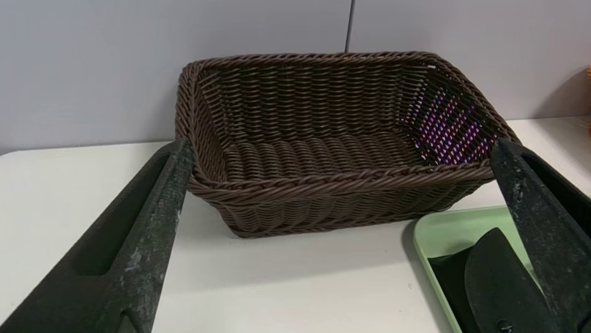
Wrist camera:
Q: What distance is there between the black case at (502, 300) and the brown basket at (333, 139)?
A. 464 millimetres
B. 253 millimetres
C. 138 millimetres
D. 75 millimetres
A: B.
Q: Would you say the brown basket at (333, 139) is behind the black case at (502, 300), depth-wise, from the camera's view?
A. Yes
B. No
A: A.
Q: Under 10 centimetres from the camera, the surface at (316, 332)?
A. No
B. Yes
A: A.
